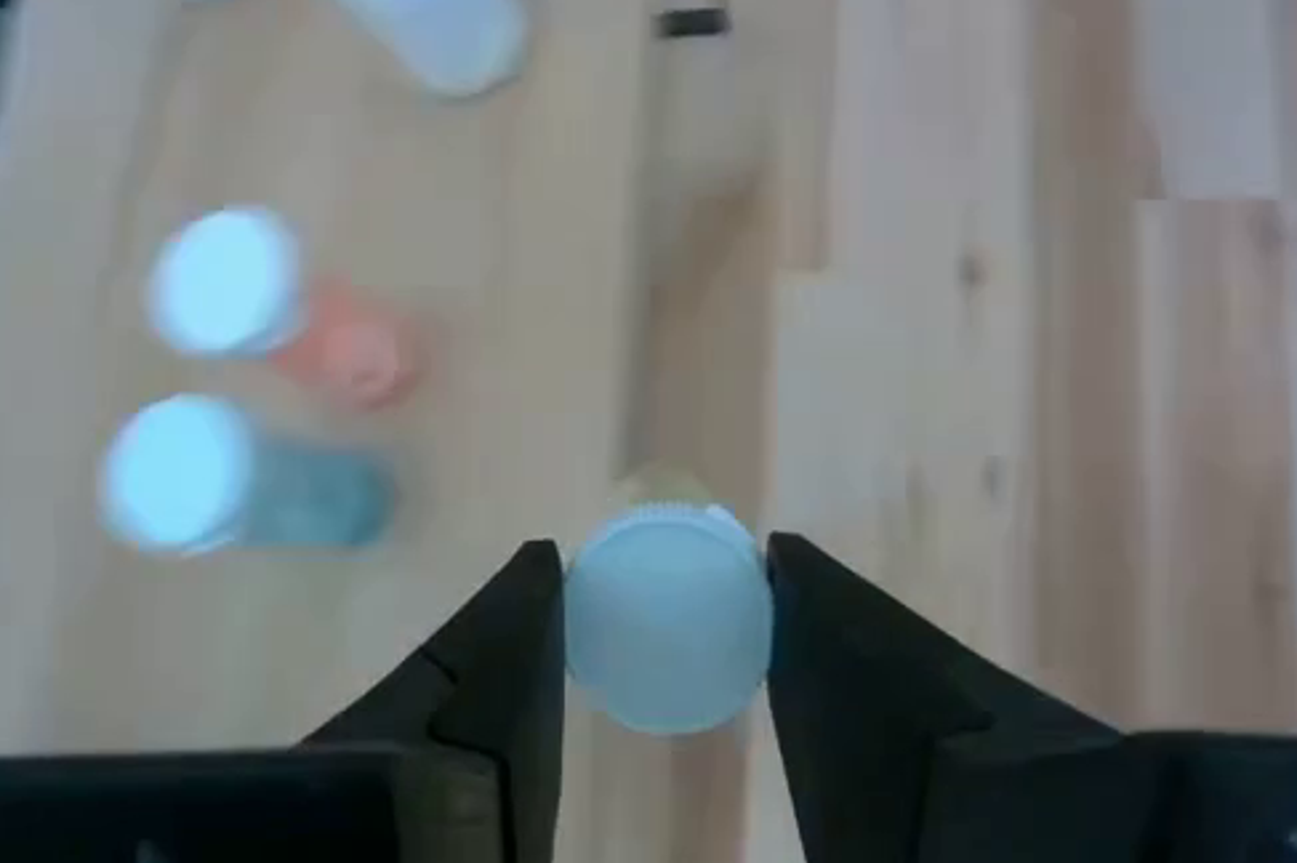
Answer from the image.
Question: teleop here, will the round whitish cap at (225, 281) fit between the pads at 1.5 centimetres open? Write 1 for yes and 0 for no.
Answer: 0

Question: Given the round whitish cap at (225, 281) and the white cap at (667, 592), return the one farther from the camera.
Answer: the round whitish cap

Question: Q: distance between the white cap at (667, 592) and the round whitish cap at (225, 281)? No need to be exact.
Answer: 10 centimetres

